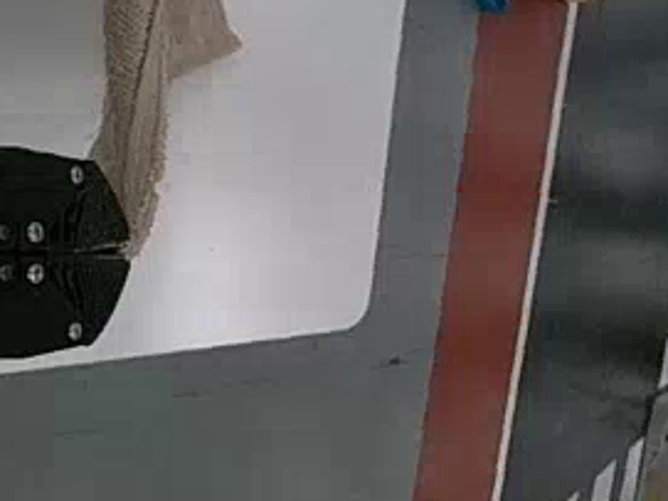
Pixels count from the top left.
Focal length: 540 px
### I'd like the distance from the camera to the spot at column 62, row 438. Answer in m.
1.191 metres

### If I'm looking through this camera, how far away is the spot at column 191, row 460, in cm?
146.3 centimetres

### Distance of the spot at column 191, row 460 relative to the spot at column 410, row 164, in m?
1.243 metres

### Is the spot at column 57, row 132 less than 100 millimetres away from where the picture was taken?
no

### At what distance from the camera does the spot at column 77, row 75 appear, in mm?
349 millimetres

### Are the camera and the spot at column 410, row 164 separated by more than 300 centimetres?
no

